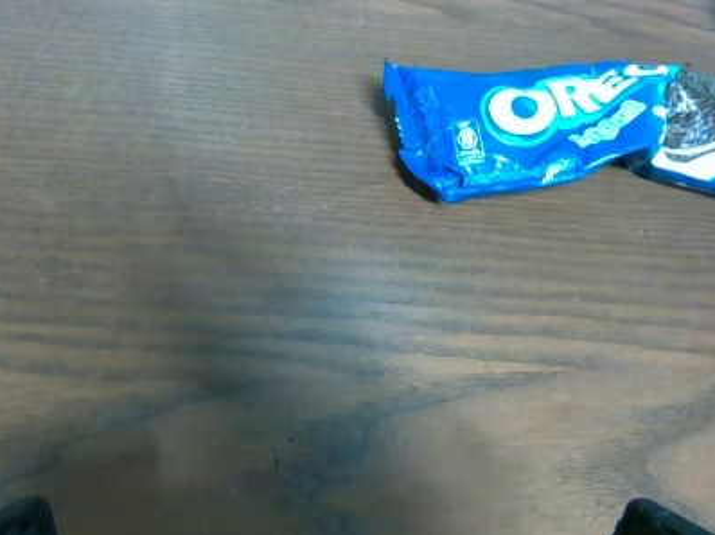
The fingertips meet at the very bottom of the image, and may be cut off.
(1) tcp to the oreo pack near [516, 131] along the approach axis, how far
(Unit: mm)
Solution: 156 mm
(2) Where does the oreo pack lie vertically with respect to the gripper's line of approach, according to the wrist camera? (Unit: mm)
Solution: 41 mm up
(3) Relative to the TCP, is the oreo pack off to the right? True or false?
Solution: true
